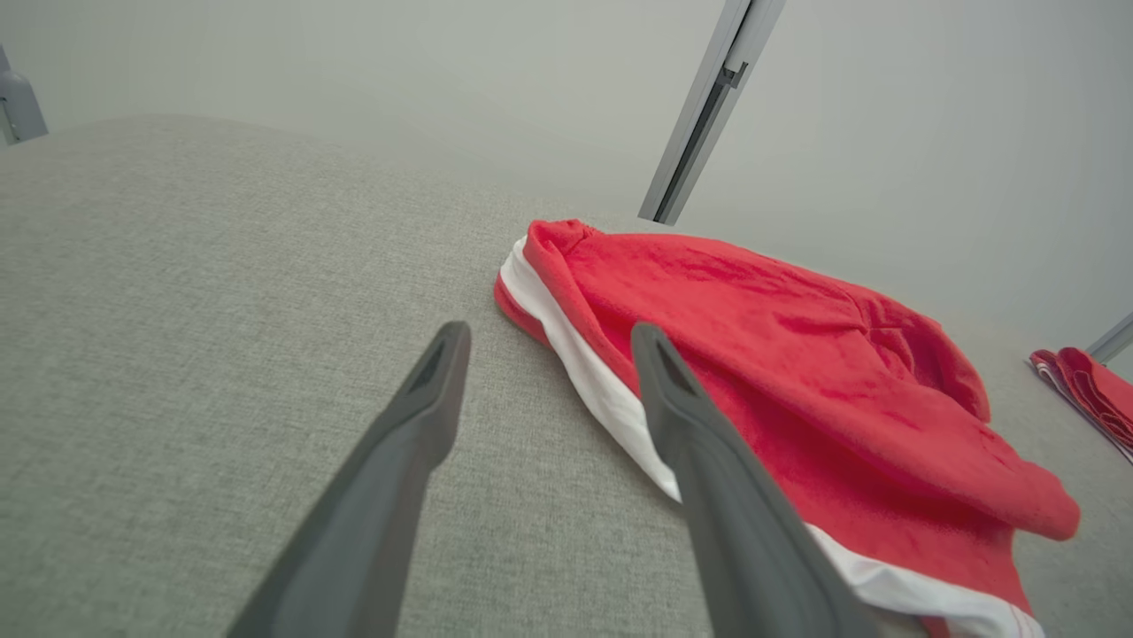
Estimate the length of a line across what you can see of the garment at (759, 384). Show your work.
True size ≈ 25.1 cm
Edges: (512, 251), (1028, 530)
Size in the image = √((1028 - 512)² + (530 - 251)²) = 587 px
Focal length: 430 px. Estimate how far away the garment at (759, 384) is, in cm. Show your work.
Depth = focal length · true size / size in the image = 430 · 25.1 / 587 = 18.4 cm
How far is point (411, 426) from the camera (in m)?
0.074
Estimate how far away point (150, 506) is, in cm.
12.7
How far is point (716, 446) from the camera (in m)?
0.069
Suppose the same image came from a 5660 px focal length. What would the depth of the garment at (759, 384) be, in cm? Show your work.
Depth = focal length · true size / size in the image = 5660 · 25.1 / 587 = 242.0 cm
